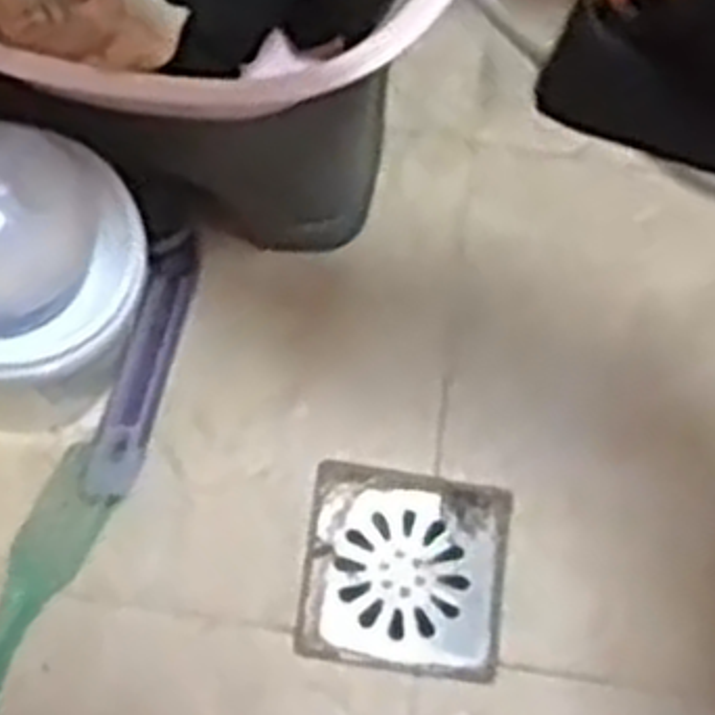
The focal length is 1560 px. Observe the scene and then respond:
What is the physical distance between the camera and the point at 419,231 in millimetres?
888

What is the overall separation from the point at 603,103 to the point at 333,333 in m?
0.468

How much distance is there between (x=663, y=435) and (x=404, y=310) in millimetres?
156

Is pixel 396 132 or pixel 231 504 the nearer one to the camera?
pixel 231 504

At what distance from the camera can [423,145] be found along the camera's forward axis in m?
0.907

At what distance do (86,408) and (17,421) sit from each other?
0.121 feet

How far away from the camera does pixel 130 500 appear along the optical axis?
0.813 m

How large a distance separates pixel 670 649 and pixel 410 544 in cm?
14.3

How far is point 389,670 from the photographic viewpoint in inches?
31.60

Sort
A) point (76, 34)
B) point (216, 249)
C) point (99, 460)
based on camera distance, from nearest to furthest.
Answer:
point (76, 34) < point (99, 460) < point (216, 249)

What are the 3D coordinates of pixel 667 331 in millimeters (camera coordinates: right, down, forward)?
(170, -14, 875)

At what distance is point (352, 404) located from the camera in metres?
0.855

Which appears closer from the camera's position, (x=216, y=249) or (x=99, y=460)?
(x=99, y=460)

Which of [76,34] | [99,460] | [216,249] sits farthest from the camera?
[216,249]

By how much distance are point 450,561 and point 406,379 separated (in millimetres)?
103

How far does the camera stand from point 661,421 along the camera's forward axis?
865 mm

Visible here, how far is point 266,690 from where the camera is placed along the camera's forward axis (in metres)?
0.794

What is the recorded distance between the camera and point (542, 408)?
0.867 m

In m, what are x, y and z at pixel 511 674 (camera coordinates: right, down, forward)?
(0.078, 0.162, 0.807)

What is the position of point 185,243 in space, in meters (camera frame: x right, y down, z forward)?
(-0.094, -0.062, 0.847)

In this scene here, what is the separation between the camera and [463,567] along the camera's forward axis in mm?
831

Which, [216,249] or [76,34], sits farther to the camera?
[216,249]

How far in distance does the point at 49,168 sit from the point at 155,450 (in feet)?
0.610
